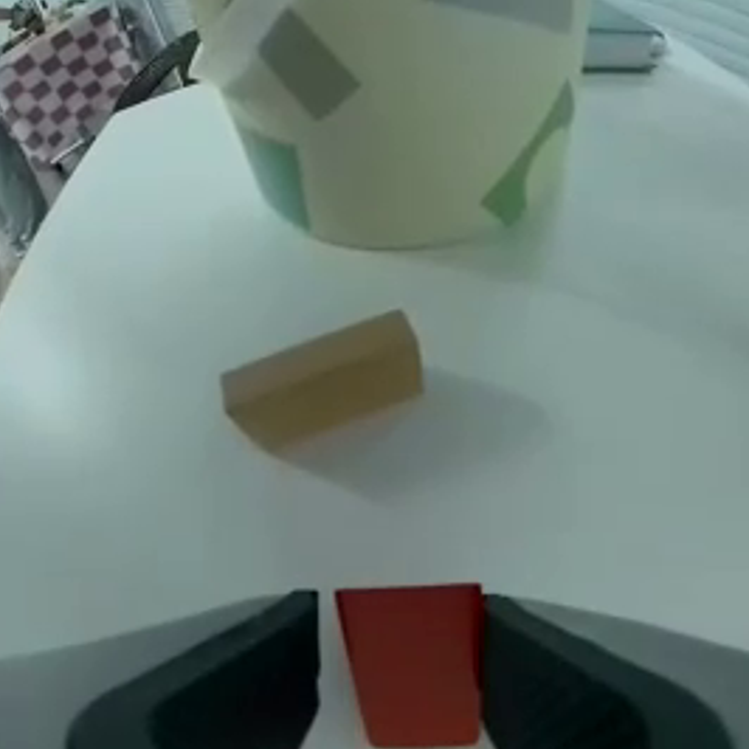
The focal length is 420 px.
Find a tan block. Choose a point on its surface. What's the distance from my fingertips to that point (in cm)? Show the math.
Where the fingertips would meet: pixel (367, 594), depth ≈ 10.7 cm
Tan block: pixel (325, 375), depth ≈ 12.1 cm
Forward = object depth - fingertip depth = 12.1 - 10.7 = 1.4 cm
Right of the fingertips ≈ -1.3 cm
Down from the fingertips ≈ -5.8 cm
Straight-line distance = √(forward² + right² + down²) = √(1.4² + (-1.3)² + (-5.8)²) = 6.1 cm
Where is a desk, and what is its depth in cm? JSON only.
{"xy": [702, 502], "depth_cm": 11.6}
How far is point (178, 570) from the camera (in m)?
0.124
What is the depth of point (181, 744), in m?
0.053
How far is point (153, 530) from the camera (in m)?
0.132
